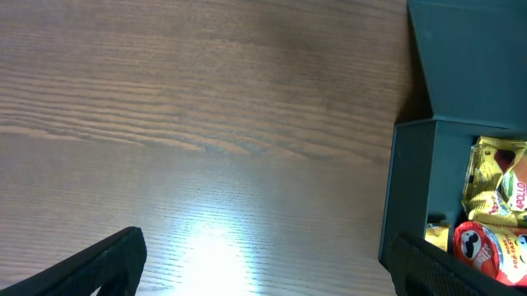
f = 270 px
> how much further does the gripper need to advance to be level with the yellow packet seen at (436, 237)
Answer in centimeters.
roughly 17.0 cm
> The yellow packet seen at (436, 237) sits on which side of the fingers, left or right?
right
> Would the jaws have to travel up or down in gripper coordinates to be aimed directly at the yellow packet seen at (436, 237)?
down
